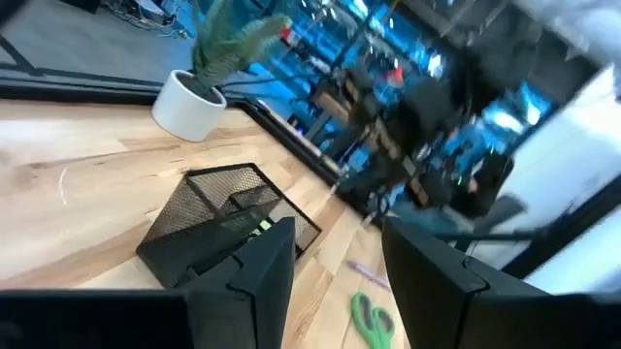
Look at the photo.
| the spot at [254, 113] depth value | 0.8 meters |
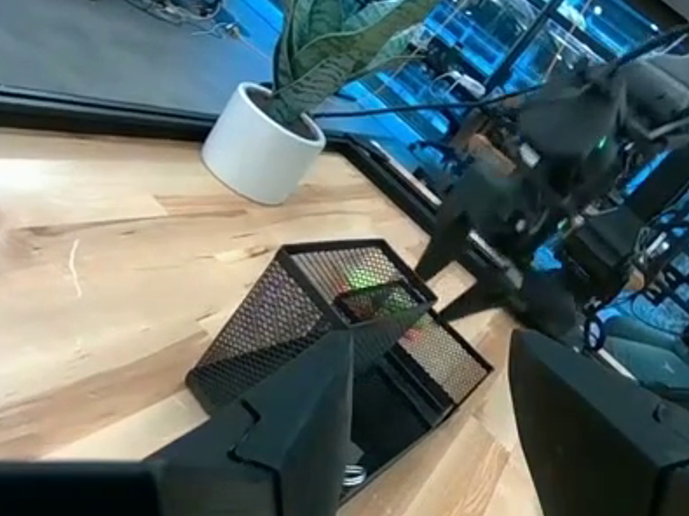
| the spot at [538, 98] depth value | 0.4 meters |
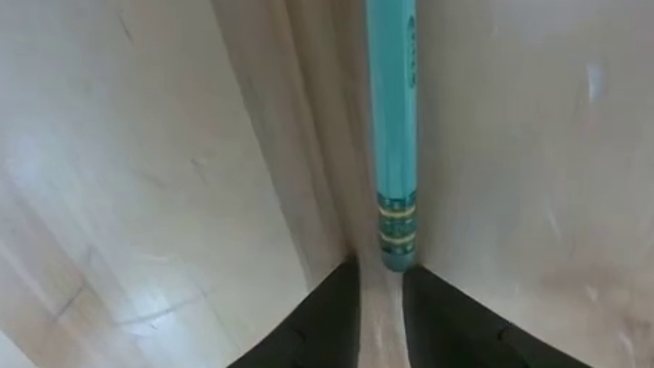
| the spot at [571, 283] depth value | 0.1 meters |
